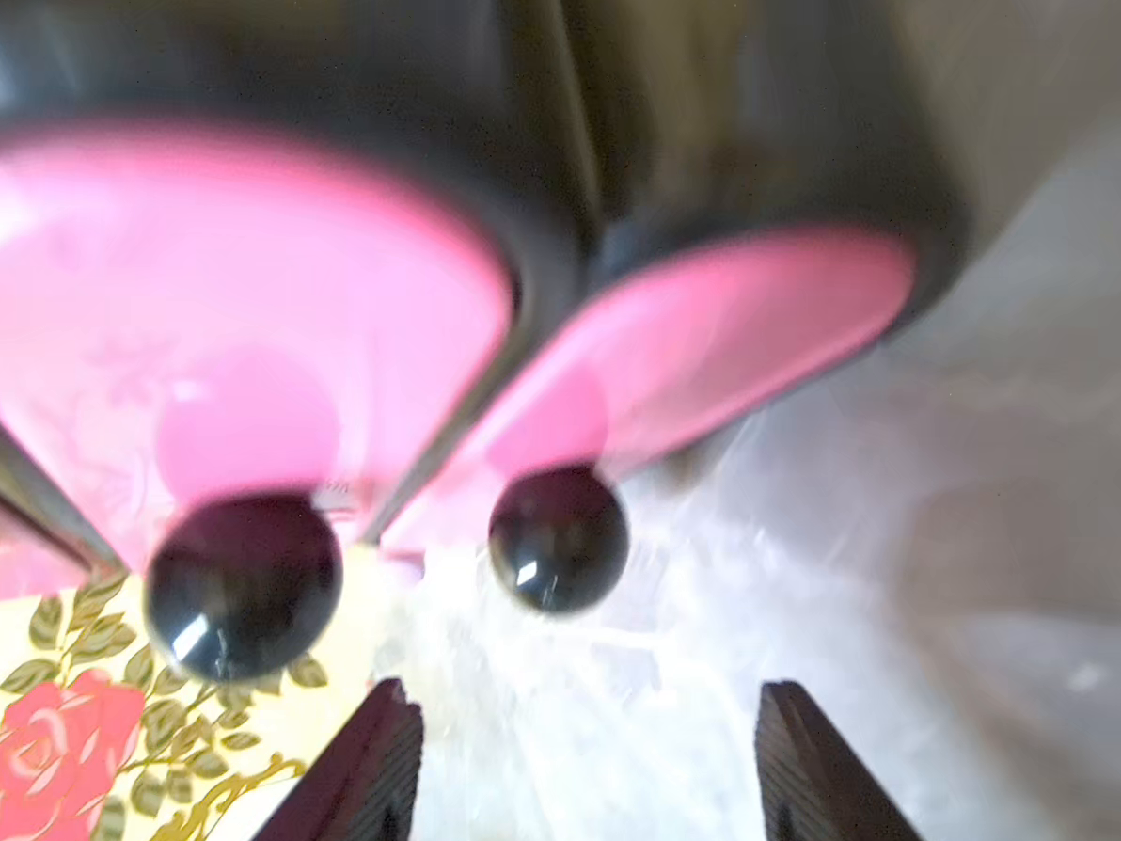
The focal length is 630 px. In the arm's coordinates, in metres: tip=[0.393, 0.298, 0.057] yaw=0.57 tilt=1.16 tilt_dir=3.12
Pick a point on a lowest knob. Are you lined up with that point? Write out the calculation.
Lowest knob: at (557, 539)
Where the gripper would land if it went straight down: (816, 657)
Error right in the picture ≈ -0.030 m
Error up in the picture ≈ 0.018 m
Picture right, in the arm's axes = (cos(yaw), sin(yaw)) = (cos(0.57), sin(0.57)) = (0.842, 0.540)
Picture up, in the arm's axes = (-sin(yaw), cos(yaw)) = (-0.540, 0.842)
Move = error right × picture right + error up × picture up = -0.030 × (0.842, 0.540) + 0.018 × (-0.540, 0.842) = (-0.035, -0.001) m
Goal = tip + move = (0.393, 0.298) + (-0.035, -0.001) = (0.358, 0.297) m
Length of the move = √((-0.035)² + (-0.001)²) = 0.035 m
Lined up (within 0.02 m)? 0.035 ≥ 0.02, so no
